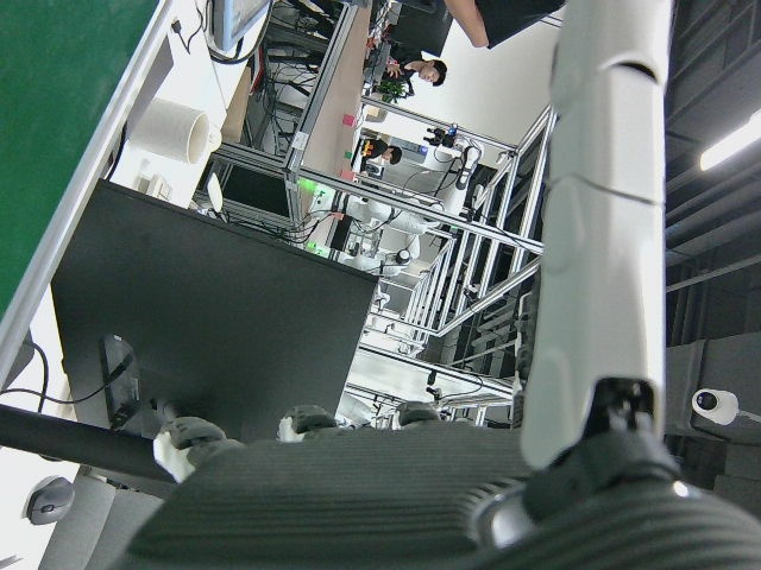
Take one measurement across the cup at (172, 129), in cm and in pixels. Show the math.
Actual size ≈ 8.2 cm
Opposite edges: (164, 156), (181, 104)
Size in the image = √((181 − 164)² + (156 − 104)²) = 55 px
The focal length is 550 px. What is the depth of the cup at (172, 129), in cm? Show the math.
Depth = focal length × actual size / size in the image = 550 × 8.2 / 55 = 82.0 cm
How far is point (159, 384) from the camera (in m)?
0.607
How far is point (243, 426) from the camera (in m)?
0.619
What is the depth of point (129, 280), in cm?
52.9
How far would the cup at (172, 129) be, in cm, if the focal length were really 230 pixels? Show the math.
Depth = focal length × actual size / size in the image = 230 × 8.2 / 55 = 34.3 cm
